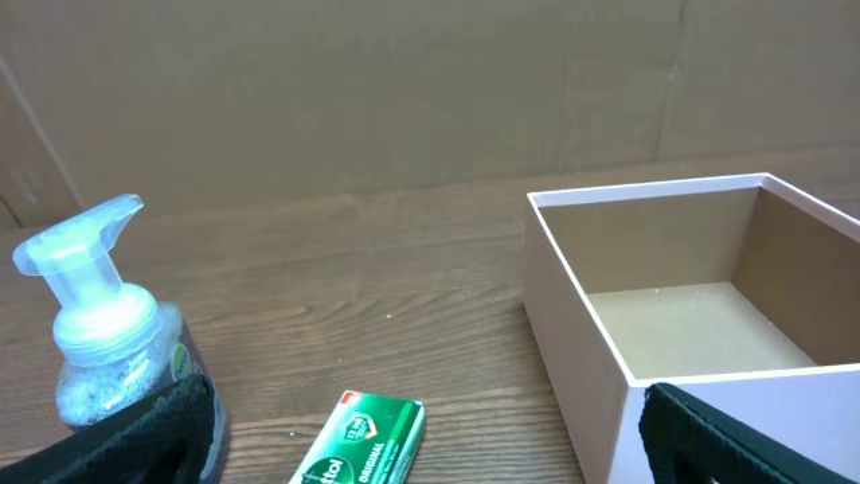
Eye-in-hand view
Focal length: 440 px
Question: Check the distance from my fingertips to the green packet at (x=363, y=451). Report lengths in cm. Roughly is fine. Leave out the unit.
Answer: 17

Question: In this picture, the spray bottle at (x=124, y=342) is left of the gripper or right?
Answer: left

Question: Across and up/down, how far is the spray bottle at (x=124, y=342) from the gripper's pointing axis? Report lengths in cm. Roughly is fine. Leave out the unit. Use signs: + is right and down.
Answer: [-14, 6]

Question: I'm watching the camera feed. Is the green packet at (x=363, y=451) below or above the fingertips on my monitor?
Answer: below

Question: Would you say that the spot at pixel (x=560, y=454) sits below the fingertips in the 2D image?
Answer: yes

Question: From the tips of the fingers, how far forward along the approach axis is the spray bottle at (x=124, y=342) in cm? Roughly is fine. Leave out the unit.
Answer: 9

